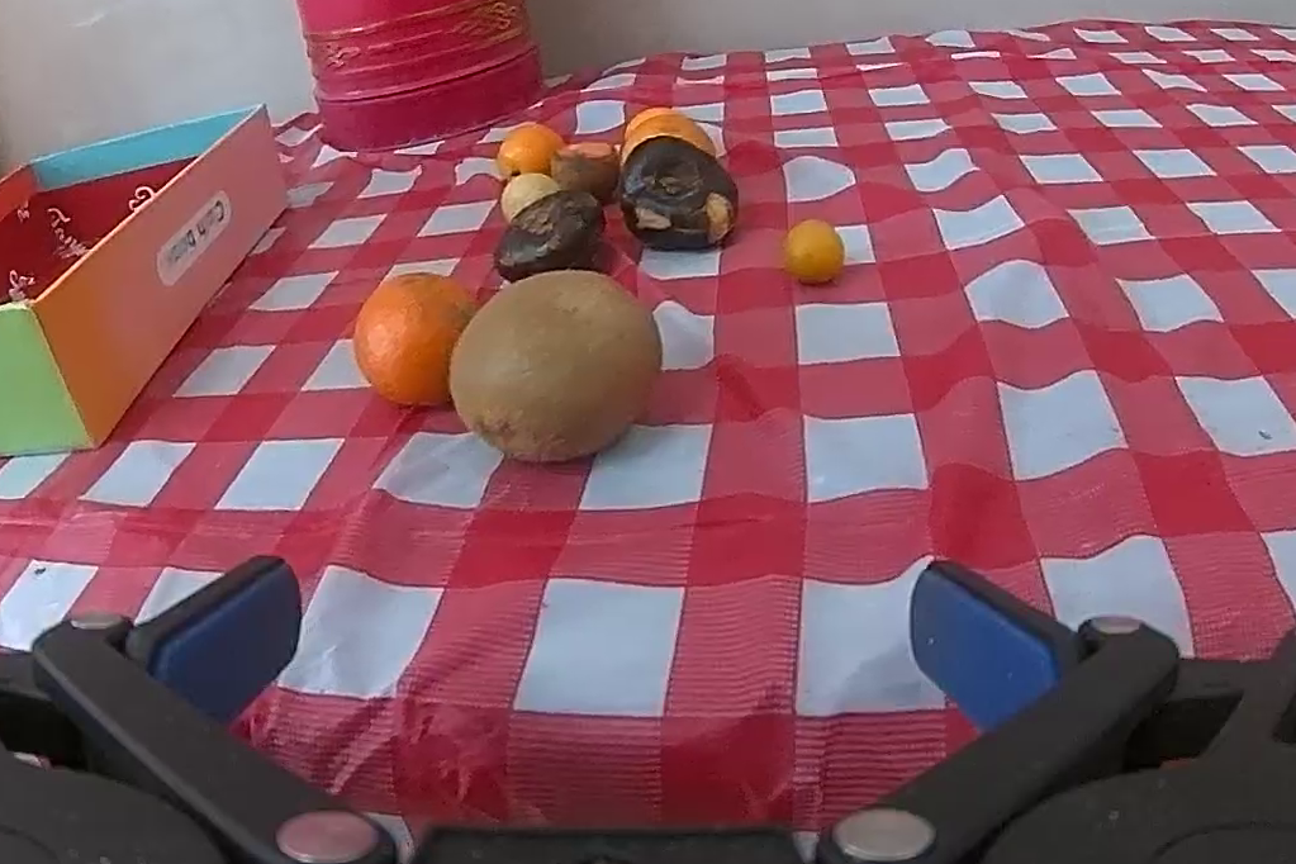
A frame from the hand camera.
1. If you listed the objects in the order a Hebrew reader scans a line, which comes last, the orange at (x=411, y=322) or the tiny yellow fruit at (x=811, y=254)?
The orange
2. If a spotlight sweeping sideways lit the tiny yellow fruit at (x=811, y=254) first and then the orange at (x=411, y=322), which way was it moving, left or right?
Left
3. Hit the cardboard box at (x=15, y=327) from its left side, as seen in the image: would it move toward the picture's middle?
Yes
